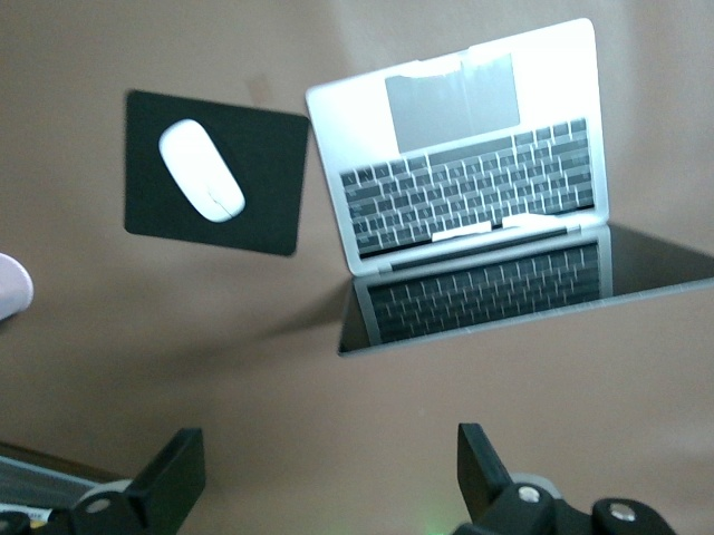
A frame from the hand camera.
[INFO] farther of pixel (324, 385) and pixel (202, 80): Pixel (324, 385)
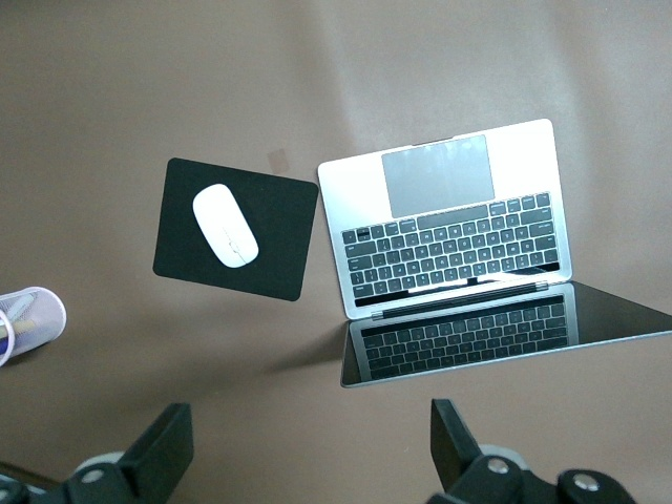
[INFO] farther of pixel (447, 418) and pixel (644, 423): Pixel (644, 423)
